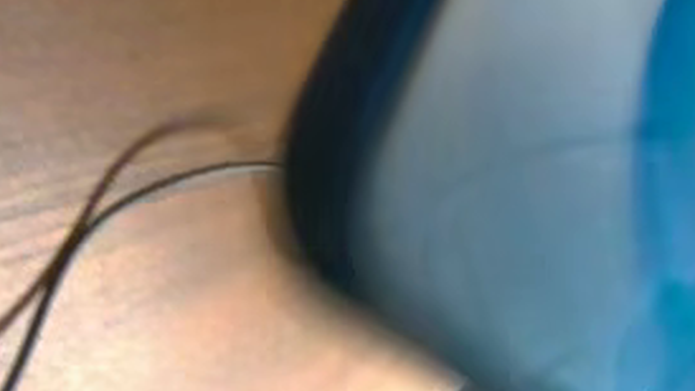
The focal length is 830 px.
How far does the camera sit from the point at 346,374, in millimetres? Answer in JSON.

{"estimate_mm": 636}

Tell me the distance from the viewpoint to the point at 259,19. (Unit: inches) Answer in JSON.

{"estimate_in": 17.0}

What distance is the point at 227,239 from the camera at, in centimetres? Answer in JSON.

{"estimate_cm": 46.3}

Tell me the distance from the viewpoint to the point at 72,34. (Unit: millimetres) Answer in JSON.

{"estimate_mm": 342}

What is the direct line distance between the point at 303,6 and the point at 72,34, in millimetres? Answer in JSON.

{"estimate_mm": 147}

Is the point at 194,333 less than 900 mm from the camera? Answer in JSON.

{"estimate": true}

